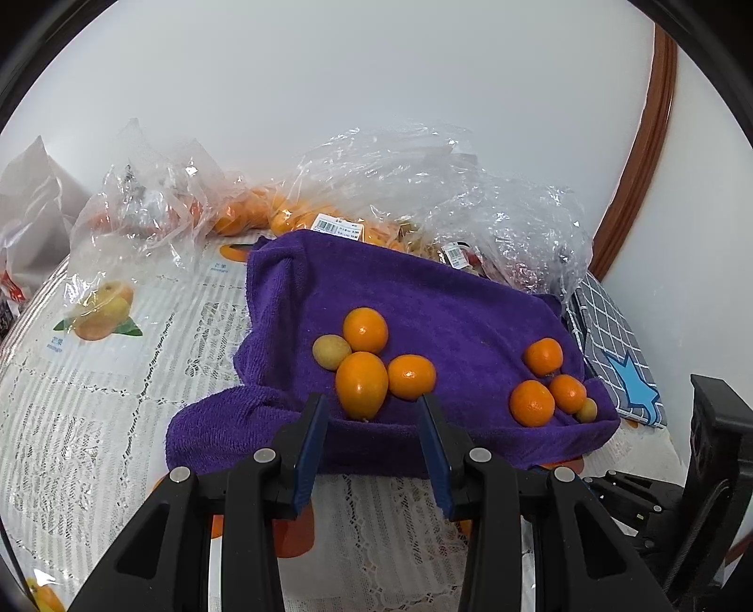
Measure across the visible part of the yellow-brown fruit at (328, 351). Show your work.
True span: about 2.3 cm
Edges: (318, 363), (342, 337)
Span in the image = sqrt((342 - 318)^2 + (363 - 337)^2) = 35 px
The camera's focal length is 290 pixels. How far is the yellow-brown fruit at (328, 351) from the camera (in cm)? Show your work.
Distance from the camera = focal length * true span / span in the image = 290 * 2.3 / 35 = 19.1 cm
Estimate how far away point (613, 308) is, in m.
0.421
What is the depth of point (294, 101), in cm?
27.7
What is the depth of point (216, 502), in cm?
6.2
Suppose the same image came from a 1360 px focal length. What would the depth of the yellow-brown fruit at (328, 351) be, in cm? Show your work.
Distance from the camera = focal length * true span / span in the image = 1360 * 2.3 / 35 = 89.4 cm
